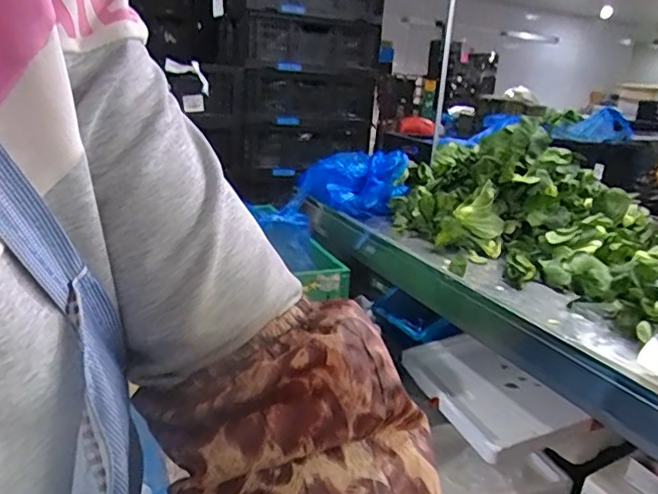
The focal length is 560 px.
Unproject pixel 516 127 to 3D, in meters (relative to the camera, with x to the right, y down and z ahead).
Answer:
(0.493, -0.314, 1.469)

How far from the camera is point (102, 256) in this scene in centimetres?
21.6

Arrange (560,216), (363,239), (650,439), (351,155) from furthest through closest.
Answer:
(351,155)
(363,239)
(560,216)
(650,439)

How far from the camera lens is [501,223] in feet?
4.299

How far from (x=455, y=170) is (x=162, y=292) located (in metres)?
1.478

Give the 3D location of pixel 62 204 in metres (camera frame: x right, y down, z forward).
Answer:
(-0.093, -0.015, 0.196)

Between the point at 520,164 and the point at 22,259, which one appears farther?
the point at 520,164

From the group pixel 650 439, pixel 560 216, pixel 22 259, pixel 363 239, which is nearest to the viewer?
pixel 22 259

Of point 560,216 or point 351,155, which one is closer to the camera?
point 560,216

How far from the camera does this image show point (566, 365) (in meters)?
0.866

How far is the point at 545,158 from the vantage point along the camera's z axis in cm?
144.3

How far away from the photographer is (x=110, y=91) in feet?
0.688

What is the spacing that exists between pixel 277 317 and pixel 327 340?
0.034 m

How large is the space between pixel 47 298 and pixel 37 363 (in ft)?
0.074

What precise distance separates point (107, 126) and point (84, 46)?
1.16 inches

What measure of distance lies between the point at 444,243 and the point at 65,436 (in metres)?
1.207

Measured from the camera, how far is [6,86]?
0.582ft

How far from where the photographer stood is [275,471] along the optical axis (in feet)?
0.753

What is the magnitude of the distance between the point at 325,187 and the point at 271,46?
75.0 centimetres

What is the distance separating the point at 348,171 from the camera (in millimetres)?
1589

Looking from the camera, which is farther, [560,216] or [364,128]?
[364,128]

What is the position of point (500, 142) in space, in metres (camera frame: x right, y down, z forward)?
(0.453, -0.275, 1.475)

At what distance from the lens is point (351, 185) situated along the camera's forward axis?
5.041ft
